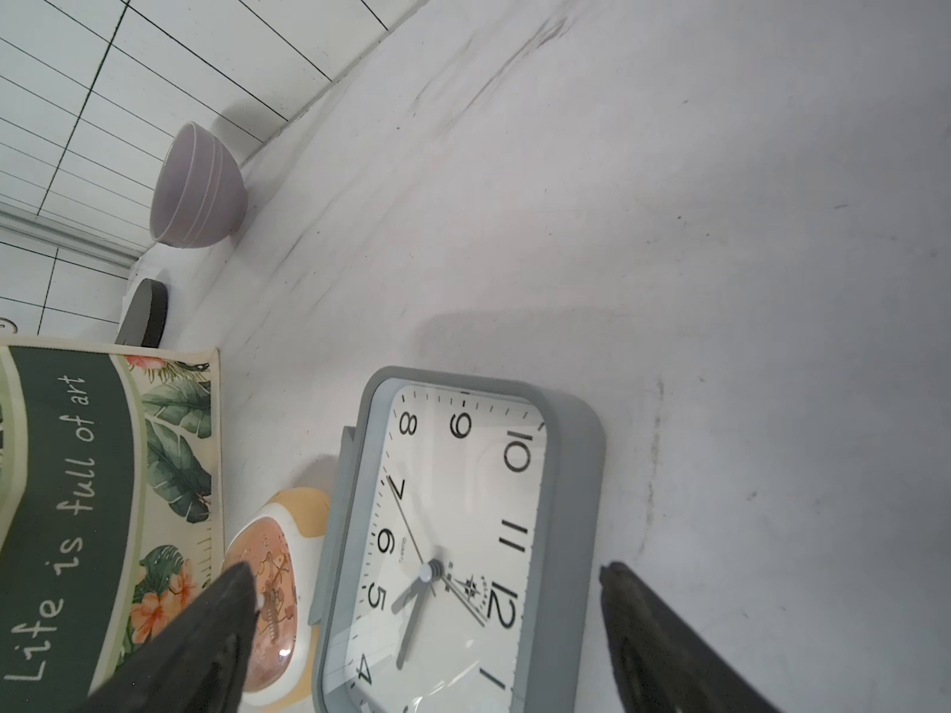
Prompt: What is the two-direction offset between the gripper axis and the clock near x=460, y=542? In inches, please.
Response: right by 0.4in and down by 1.6in

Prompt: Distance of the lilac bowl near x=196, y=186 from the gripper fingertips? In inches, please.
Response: 15.4in

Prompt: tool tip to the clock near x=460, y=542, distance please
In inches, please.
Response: 2.5in

